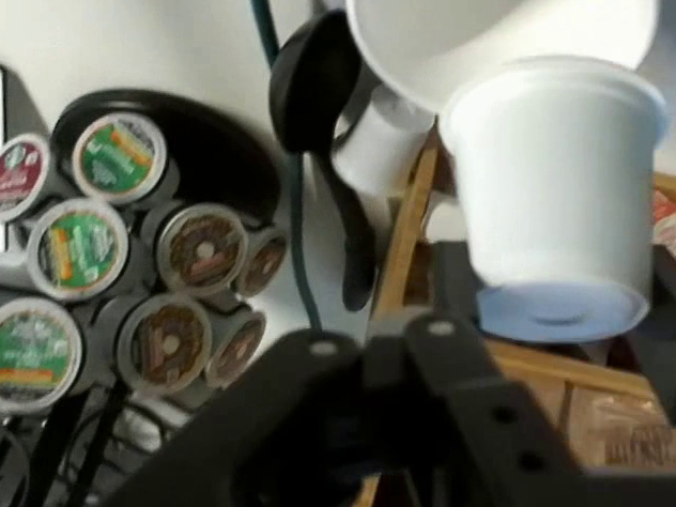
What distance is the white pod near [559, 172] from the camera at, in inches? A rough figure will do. around 6 in
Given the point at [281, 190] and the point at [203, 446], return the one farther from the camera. the point at [281, 190]
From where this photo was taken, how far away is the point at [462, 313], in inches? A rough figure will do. around 5 in
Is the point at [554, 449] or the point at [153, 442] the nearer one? the point at [554, 449]
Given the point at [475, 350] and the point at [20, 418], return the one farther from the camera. the point at [20, 418]
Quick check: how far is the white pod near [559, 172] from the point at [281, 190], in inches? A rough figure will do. around 15 in
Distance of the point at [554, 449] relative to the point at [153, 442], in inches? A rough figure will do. around 15 in
